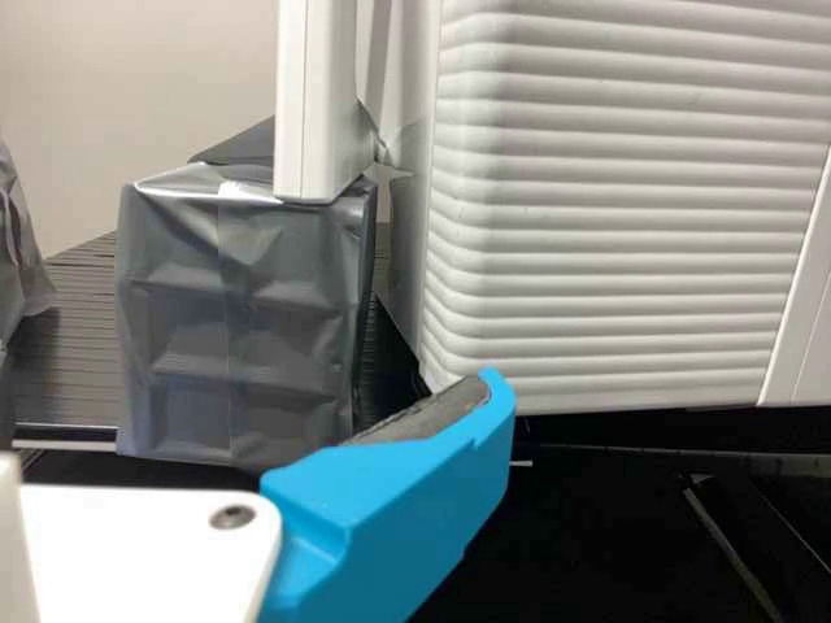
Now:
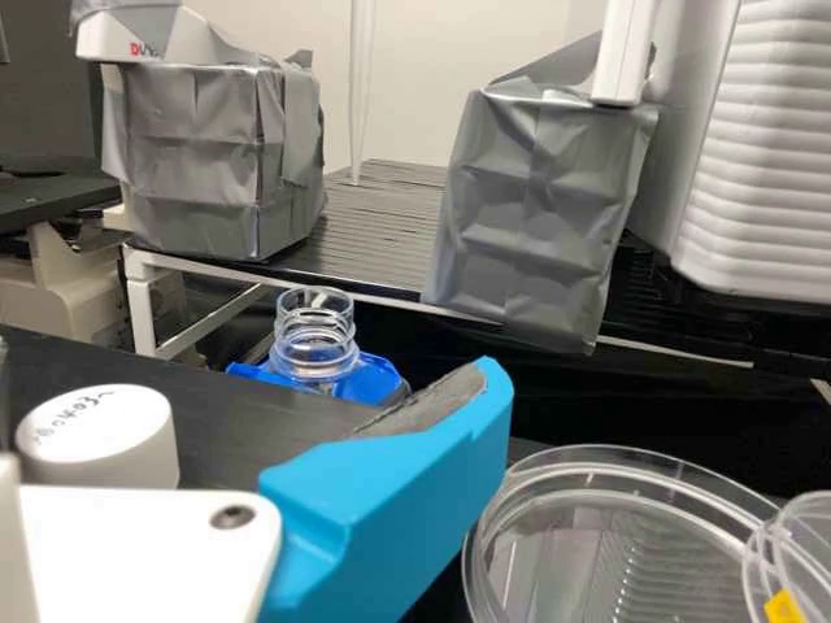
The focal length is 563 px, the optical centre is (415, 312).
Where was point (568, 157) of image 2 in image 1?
[266, 265]
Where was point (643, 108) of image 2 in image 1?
[343, 202]
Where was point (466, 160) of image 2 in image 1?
[135, 275]
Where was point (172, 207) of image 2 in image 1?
out of view
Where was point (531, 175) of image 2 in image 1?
[225, 289]
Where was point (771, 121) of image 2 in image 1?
[480, 220]
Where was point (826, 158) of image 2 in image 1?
[548, 258]
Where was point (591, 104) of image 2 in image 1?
[280, 200]
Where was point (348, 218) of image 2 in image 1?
[80, 312]
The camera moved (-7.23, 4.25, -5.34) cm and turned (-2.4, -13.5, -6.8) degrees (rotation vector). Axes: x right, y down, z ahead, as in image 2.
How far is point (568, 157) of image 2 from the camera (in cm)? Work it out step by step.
In image 1: (266, 265)
Lens distortion: small
Corrected for the turn = (266, 265) rotated by (2.4, 13.5, 6.8) degrees = (409, 234)
Parallax in x = 409 - 568 = -159 px
Pixels from centre = 409 - 415 = -6 px
Depth = (focal length × move right - pixels from centre × move ahead) / parallax = (563 × (-7.23) - (-6) × (-5.34)) / (-159) = (-4070.49 - 32.04) / (-159) = -4102.53 / (-159) = 25.8 cm
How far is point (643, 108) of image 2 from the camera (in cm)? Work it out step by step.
In image 1: (343, 202)
Lens distortion: small
Corrected for the turn = (343, 202) rotated by (2.4, 13.5, 6.8) degrees = (491, 177)
Parallax in x = 491 - 643 = -152 px
Pixels from centre = 491 - 415 = 76 px
Depth = (focal length × move right - pixels from centre × move ahead) / parallax = (563 × (-7.23) - 76 × (-5.34)) / (-152) = (-4070.49 - (-405.84)) / (-152) = -3664.65 / (-152) = 24.1 cm
